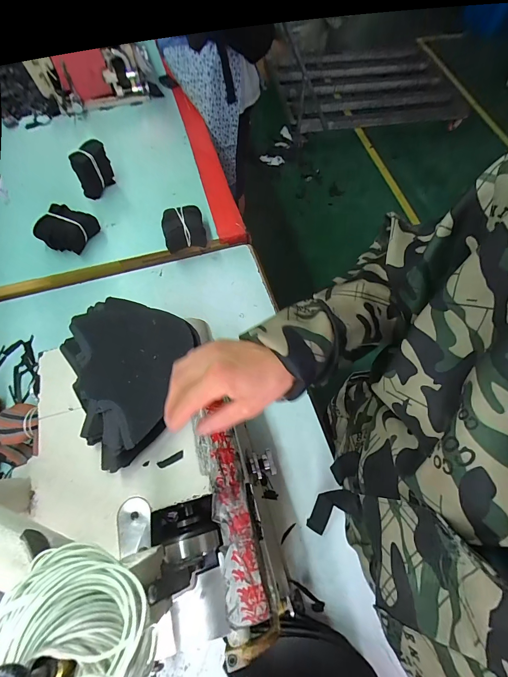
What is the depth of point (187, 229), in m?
0.622
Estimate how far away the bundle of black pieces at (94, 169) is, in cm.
68.9
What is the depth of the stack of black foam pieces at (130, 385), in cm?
38.2
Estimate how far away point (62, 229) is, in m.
0.608
